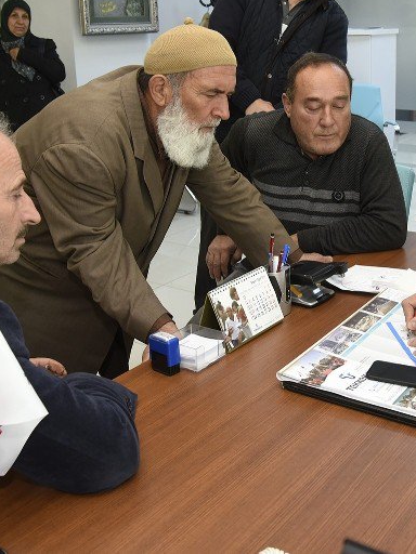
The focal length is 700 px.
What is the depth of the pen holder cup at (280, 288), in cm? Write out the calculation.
Edge pixels: (279, 265), (283, 315)
Real span ≈ 12.8 cm
Span in the image = √((283 − 279)² + (315 − 265)²) = 50 px
Distance from the camera = focal length × real span / span in the image = 700 × 12.8 / 50 = 179.2 cm
